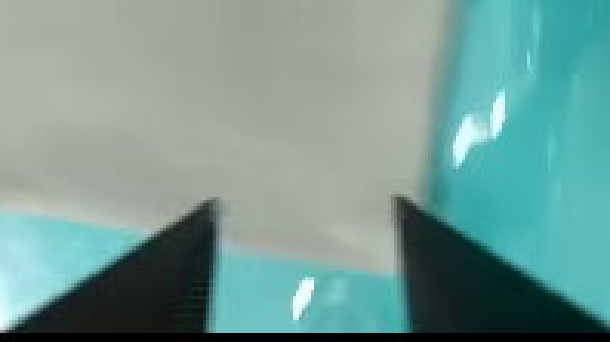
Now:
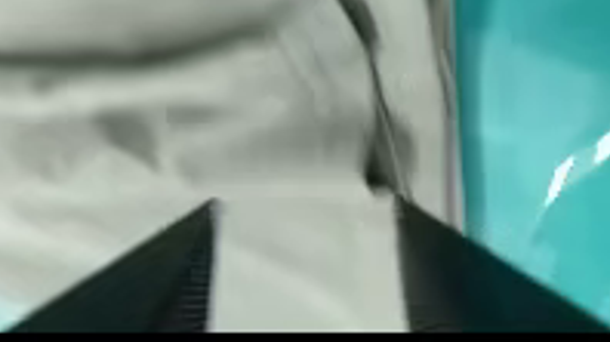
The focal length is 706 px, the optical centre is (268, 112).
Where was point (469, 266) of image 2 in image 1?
on the gripper
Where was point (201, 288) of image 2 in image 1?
on the gripper
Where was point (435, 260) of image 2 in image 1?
on the gripper
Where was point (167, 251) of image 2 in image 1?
on the gripper
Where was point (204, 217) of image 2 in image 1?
on the gripper
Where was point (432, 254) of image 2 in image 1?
on the gripper
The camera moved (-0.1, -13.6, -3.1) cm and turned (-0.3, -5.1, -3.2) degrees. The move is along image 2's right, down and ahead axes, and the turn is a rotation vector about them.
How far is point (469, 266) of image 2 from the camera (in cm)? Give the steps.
Match in image 1: it moves with the camera, so can't triangulate
Estimated depth ≈ 13.1 cm
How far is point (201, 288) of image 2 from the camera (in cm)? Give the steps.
Match in image 1: it moves with the camera, so can't triangulate
Estimated depth ≈ 14.4 cm
